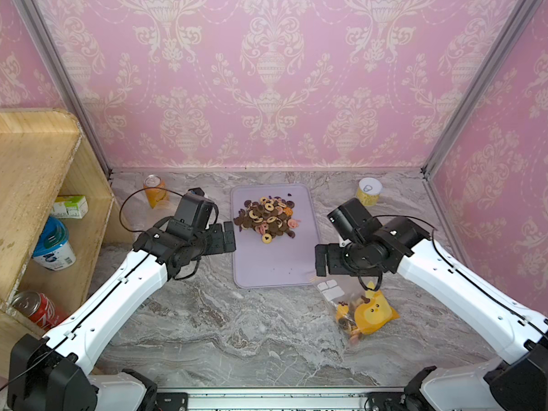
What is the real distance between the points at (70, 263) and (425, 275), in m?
0.697
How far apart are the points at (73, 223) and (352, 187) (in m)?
0.867
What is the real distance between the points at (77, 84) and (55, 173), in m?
0.494
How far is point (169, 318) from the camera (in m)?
0.892
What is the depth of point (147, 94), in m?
1.029
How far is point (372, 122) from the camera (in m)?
1.105
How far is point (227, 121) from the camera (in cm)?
109.9
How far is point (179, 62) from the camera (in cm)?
94.9
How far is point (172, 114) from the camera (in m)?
1.084
